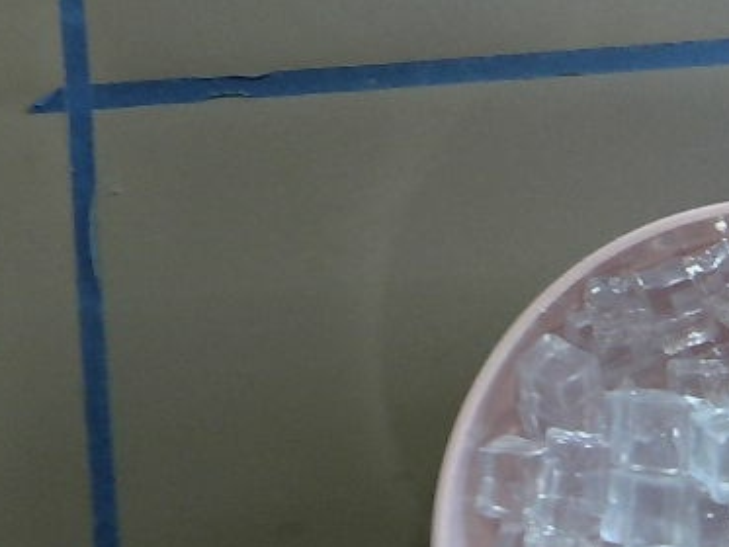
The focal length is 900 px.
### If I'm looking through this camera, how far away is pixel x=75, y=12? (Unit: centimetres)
35.0 centimetres

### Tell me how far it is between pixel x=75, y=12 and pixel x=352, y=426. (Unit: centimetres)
19.4 centimetres

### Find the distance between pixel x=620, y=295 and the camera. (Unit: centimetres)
30.2 centimetres

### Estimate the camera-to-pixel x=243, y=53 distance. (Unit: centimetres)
34.9 centimetres

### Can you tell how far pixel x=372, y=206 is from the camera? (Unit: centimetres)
35.1 centimetres

